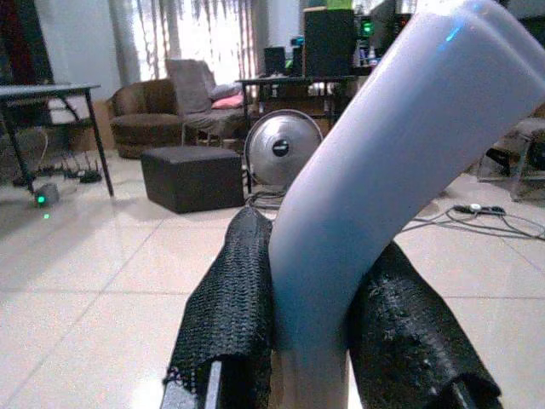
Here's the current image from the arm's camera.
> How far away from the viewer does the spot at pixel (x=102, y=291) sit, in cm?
Depth: 114.0 cm.
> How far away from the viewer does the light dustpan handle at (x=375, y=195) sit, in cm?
Depth: 6.1 cm.
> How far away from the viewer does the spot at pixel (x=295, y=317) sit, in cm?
Depth: 7.0 cm.
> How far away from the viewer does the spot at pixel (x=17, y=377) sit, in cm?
Depth: 84.4 cm.
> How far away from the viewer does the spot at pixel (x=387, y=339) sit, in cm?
Depth: 5.7 cm.
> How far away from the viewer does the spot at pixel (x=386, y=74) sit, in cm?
Depth: 6.4 cm.
